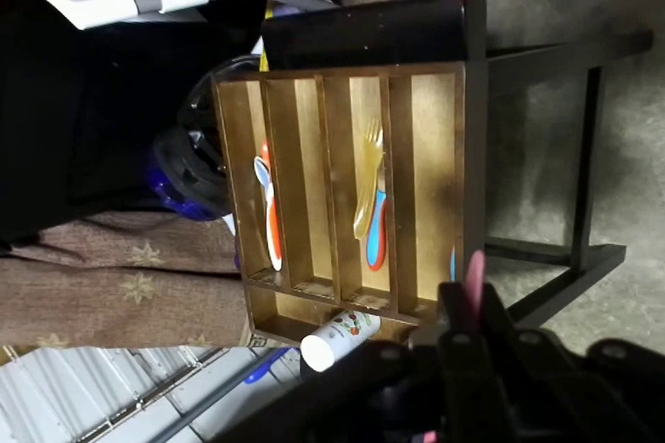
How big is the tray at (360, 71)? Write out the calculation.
Actual size ≈ 24.5 cm
Opposite edges: (338, 69), (364, 311)
Size in pixels = √((364 − 338)² + (311 − 69)²) = 243 px
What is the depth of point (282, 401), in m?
0.103
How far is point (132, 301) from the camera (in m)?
1.213
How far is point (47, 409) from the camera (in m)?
1.227
